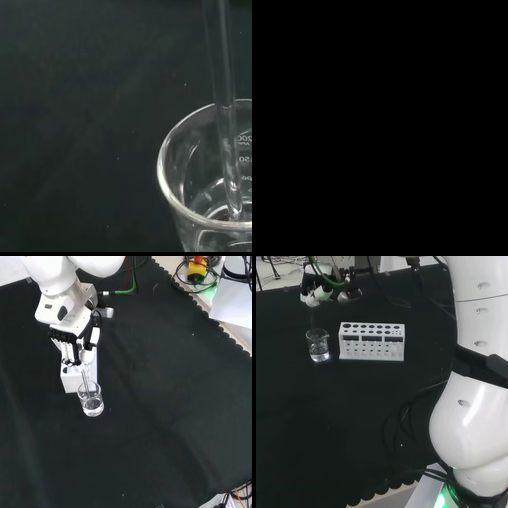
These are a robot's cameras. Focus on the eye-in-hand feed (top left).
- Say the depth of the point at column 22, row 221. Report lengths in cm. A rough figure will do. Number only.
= 34
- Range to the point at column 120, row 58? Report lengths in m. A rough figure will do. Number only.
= 0.42
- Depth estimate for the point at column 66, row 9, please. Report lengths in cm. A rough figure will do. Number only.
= 48
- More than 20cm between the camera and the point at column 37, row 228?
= yes
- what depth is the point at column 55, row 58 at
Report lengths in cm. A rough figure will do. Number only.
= 44
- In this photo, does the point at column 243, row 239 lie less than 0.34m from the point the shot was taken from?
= yes
